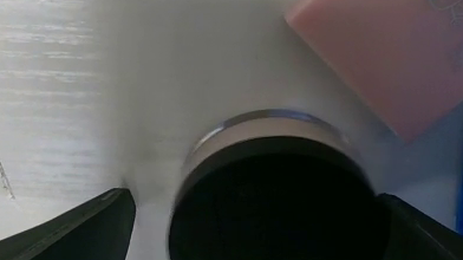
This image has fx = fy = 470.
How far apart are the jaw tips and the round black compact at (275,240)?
2.1 centimetres
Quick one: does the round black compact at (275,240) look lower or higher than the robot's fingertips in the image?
lower
